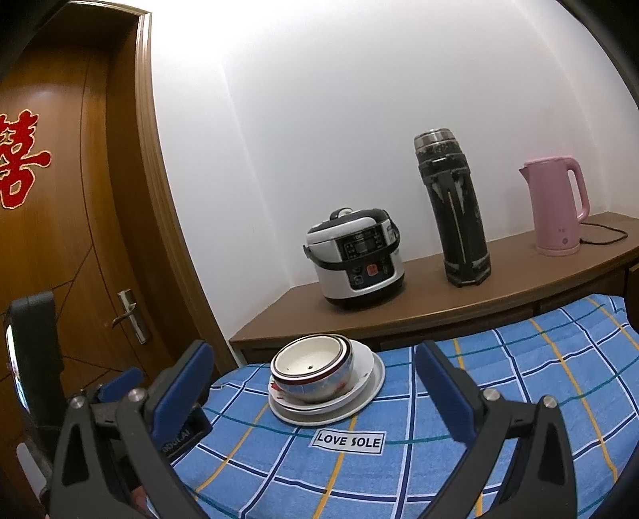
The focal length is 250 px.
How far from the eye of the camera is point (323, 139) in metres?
0.758

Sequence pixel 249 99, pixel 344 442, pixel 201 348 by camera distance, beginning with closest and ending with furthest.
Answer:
pixel 201 348
pixel 344 442
pixel 249 99

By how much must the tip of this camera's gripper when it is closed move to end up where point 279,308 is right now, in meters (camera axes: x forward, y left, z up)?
(0.619, 0.101, -0.072)

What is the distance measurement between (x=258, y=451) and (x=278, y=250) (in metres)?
0.743

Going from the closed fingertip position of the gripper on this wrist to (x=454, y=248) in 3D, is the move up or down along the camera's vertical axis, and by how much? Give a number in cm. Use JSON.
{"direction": "up", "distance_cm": 8.7}

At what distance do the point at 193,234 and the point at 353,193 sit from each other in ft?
1.702

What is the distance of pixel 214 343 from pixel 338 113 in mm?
814

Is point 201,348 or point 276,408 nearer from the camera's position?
point 201,348

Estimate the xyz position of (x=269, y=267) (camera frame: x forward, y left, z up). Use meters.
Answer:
(0.861, 0.150, 0.019)

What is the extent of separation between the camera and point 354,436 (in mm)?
261

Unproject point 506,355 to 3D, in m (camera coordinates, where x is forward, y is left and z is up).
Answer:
(0.269, -0.297, -0.126)

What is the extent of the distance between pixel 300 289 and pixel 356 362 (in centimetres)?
54.1

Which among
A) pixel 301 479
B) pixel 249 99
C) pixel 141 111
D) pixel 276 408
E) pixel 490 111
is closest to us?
pixel 301 479

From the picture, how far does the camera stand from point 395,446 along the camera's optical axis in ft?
0.732

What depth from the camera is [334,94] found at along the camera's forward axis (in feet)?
2.263

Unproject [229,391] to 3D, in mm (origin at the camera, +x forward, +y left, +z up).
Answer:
(435, 167, -240)

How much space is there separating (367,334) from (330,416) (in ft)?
0.648

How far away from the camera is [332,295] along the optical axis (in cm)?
56.0

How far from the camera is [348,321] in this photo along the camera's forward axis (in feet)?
1.636

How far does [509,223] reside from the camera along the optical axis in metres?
0.611

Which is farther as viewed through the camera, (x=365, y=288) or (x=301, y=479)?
(x=365, y=288)

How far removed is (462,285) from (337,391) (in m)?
0.346

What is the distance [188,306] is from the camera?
1.687ft

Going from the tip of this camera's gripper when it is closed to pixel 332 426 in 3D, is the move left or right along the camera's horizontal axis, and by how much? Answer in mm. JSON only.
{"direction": "right", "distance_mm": 27}

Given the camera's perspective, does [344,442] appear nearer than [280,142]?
Yes

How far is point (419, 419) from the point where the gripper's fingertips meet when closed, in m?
0.233

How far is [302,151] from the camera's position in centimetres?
79.5
